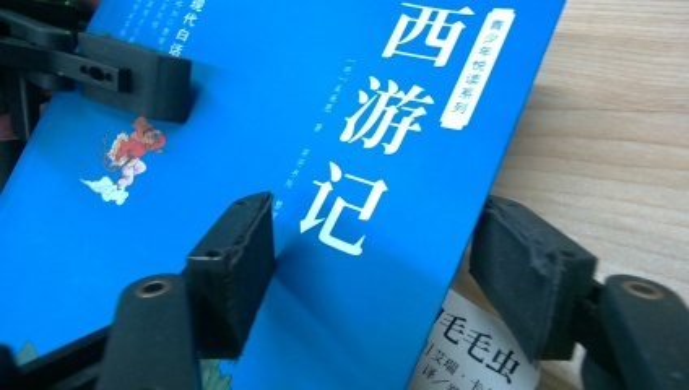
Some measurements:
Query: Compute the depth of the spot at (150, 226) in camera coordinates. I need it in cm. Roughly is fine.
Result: Roughly 13 cm.
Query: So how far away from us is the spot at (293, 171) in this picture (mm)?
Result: Looks like 106 mm.
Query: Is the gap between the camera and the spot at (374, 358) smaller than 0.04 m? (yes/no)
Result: No.
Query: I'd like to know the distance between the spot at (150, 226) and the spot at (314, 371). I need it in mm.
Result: About 86 mm.
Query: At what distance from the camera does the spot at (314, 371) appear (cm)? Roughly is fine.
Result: Maybe 8 cm.
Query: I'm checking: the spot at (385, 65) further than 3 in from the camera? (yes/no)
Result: Yes.
